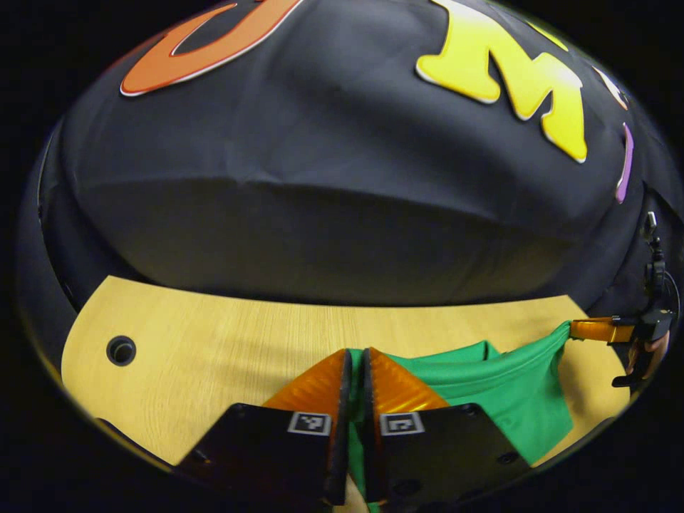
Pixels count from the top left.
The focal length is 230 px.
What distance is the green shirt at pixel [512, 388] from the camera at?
It's about 17.0 cm away.
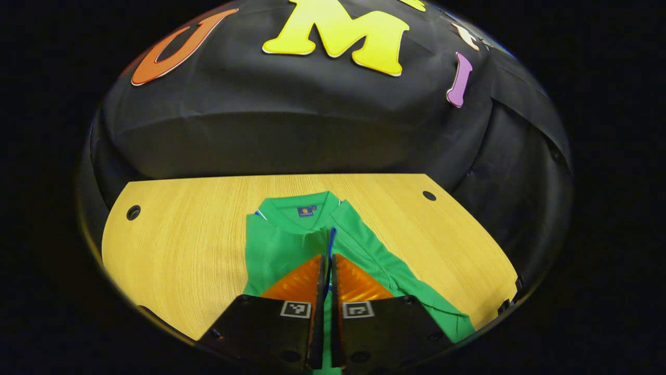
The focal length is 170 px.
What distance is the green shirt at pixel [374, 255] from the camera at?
It's about 24.2 cm away.
